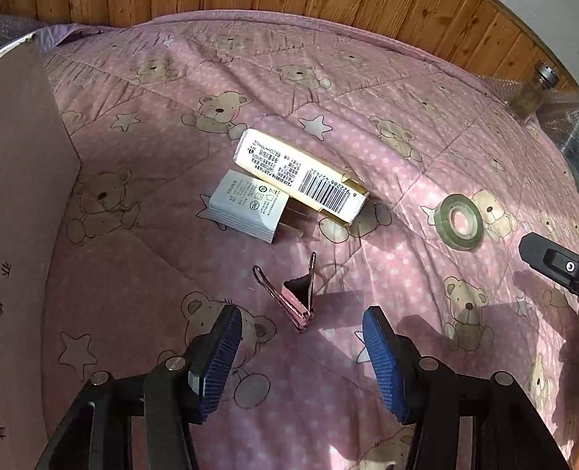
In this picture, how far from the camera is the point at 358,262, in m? 0.168
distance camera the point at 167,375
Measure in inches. 2.7
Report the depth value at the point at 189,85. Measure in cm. 23.0
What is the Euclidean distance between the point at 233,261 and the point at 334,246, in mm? 64
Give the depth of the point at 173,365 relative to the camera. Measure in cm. 7.4
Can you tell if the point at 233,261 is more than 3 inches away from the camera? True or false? True
